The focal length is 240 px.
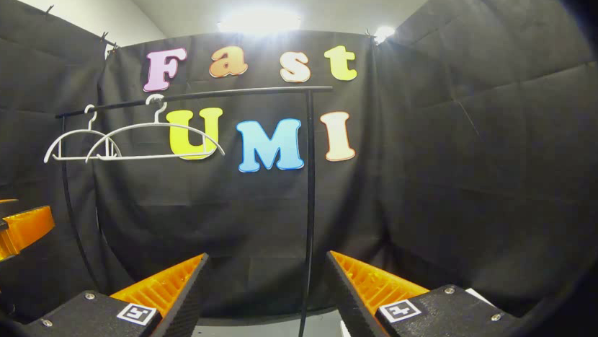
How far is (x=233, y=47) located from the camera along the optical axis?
1.168m

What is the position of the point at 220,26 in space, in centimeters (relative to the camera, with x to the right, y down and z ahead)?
(-95.5, -208.0, 232.7)

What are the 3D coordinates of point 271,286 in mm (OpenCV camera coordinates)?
(-118, 699, 1050)

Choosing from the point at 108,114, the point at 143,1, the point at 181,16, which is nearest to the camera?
the point at 108,114

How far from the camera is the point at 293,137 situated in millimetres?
1175

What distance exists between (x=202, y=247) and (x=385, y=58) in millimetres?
1527

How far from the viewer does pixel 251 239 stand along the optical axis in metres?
1.074

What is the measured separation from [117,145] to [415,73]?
1562mm

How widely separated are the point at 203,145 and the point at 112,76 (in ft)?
2.693

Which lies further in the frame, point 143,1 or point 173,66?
point 143,1

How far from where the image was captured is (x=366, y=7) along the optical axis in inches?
82.42

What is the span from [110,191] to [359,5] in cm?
318.3

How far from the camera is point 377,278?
0.361ft

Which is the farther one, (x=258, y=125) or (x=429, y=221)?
(x=258, y=125)

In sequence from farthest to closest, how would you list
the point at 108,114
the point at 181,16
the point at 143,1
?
the point at 181,16 > the point at 143,1 > the point at 108,114

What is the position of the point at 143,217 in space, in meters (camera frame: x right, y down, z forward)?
(-0.774, 0.302, 0.957)

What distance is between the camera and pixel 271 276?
105.8 cm

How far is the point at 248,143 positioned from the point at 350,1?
2.417m

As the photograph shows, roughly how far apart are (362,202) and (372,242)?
271 millimetres

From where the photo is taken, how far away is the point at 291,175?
1153 mm

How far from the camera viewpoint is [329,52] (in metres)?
1.255

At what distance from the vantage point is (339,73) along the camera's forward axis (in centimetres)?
123.9

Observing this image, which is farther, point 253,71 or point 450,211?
point 253,71
